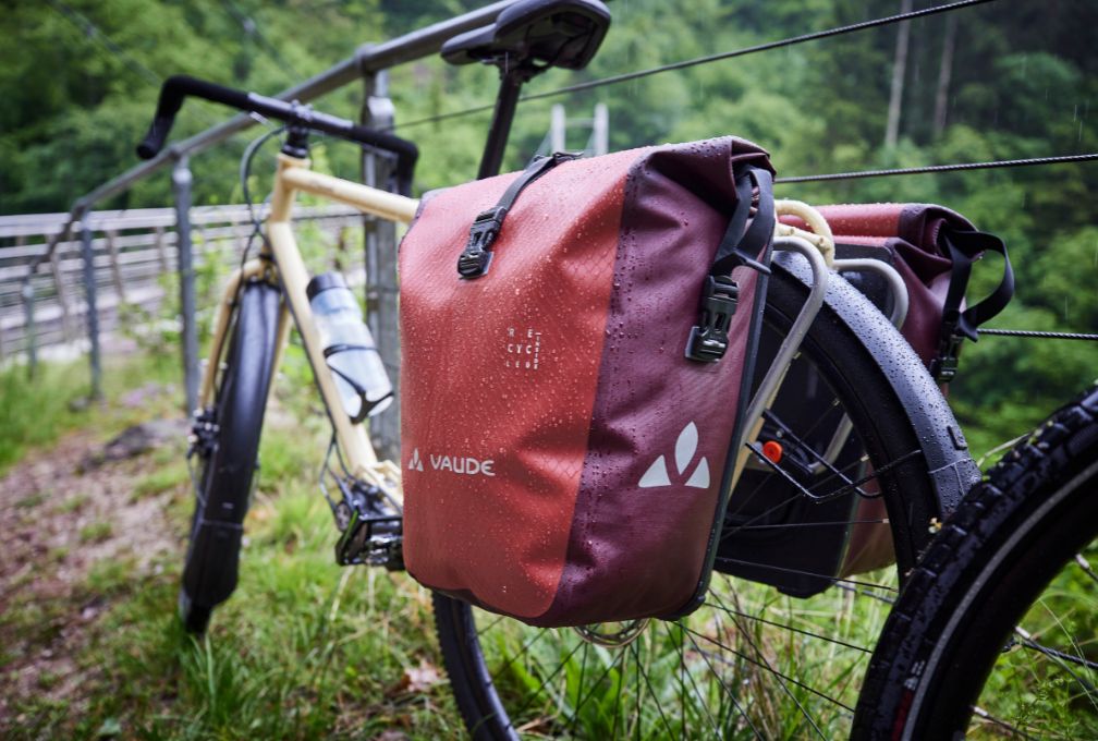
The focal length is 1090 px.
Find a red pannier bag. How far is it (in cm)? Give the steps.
Pixel: (581, 378)
Edges: (515, 615), (641, 150)
Size in pixels = sqrt((641 - 515)**2 + (615 - 150)**2) = 482 px
True size ~ 37.4 cm
Depth = focal length * true size / size in pixels = 1090 * 37.4 / 482 = 84.6 cm
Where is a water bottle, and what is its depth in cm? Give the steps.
Pixel: (349, 347)
Edges: (320, 274), (374, 414)
Size in pixels = sqrt((374 - 320)**2 + (414 - 274)**2) = 150 px
True size ~ 18.5 cm
Depth = focal length * true size / size in pixels = 1090 * 18.5 / 150 = 134.4 cm
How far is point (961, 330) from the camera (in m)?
0.958
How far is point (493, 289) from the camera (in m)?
0.890
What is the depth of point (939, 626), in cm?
77.9
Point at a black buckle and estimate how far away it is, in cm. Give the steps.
Pixel: (714, 319)
Edges: (702, 361), (726, 276)
Size in pixels = sqrt((726 - 702)**2 + (361 - 276)**2) = 88 px
True size ~ 6.8 cm
Depth = focal length * true size / size in pixels = 1090 * 6.8 / 88 = 84.2 cm
